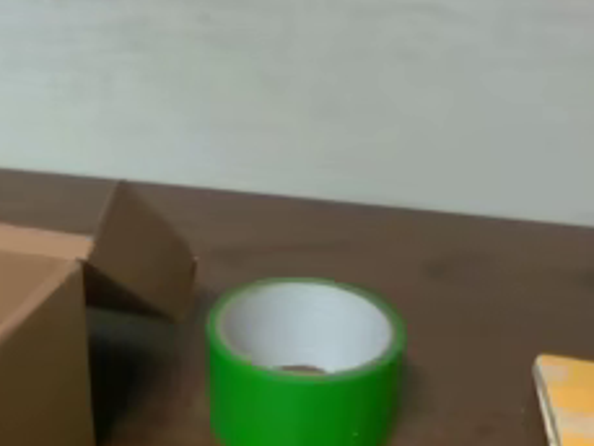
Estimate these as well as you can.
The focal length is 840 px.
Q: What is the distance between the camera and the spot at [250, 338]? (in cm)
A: 41.0 centimeters
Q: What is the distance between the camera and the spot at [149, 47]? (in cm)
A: 60.6 centimeters
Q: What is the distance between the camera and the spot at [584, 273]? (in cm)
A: 54.4 centimeters
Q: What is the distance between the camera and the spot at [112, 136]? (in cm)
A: 63.9 centimeters
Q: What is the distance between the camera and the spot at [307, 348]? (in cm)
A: 42.3 centimeters
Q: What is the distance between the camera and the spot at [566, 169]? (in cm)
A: 59.4 centimeters
